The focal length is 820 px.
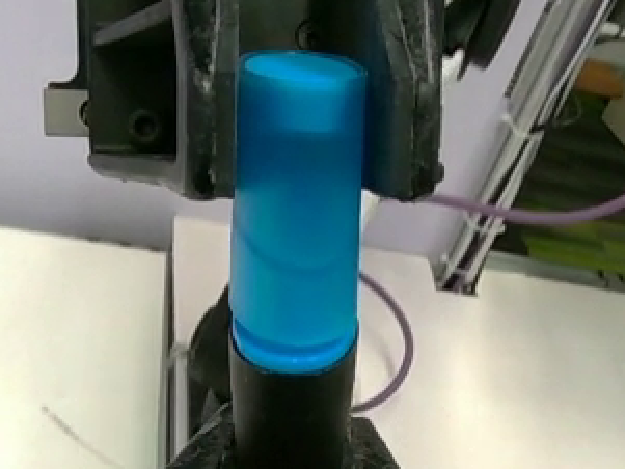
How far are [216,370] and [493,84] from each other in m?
0.419

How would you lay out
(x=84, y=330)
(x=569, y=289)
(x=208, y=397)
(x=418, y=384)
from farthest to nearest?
(x=569, y=289), (x=418, y=384), (x=84, y=330), (x=208, y=397)

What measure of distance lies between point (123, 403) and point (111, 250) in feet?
0.638

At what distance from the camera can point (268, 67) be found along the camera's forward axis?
94 millimetres

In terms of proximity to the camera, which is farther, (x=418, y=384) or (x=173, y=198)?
(x=173, y=198)

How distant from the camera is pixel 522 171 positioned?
2.580ft

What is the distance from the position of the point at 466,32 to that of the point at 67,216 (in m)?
0.451

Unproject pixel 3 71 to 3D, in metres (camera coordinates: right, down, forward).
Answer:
(-0.262, -0.136, 0.716)

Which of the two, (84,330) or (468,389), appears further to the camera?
(468,389)

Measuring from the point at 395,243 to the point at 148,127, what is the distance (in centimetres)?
73.0

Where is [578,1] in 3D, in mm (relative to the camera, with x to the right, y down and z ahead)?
(224, -195, 710)

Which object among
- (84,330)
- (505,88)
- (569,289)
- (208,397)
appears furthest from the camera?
(569,289)

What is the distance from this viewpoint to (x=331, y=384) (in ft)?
0.342

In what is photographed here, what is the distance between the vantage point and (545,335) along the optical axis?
0.839 metres

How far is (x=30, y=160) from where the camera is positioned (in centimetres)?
76.3

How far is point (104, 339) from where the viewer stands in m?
0.662

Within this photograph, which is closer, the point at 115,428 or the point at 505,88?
the point at 115,428

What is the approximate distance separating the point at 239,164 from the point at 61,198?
0.727m

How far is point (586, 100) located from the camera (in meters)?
3.992

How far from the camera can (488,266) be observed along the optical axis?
93.4 centimetres

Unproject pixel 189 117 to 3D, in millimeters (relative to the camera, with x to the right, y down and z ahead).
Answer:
(-13, -12, 88)

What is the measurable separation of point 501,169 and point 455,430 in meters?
0.260

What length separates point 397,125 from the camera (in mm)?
90
